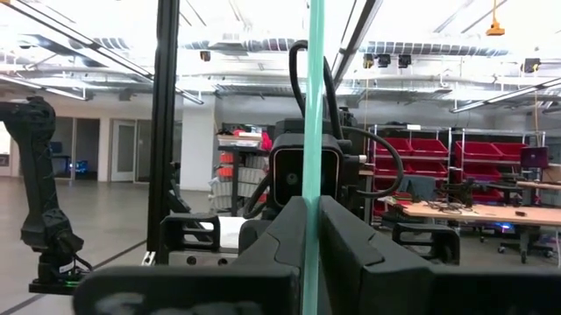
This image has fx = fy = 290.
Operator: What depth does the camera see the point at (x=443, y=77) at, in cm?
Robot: 442
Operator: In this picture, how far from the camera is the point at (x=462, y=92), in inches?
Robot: 182
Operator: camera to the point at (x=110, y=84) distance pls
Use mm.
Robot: 4799
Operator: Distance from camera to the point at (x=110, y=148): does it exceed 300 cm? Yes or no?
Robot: yes
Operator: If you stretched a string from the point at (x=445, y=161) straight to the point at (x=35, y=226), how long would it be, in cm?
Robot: 452
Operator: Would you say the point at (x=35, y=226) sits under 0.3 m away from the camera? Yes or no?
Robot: no
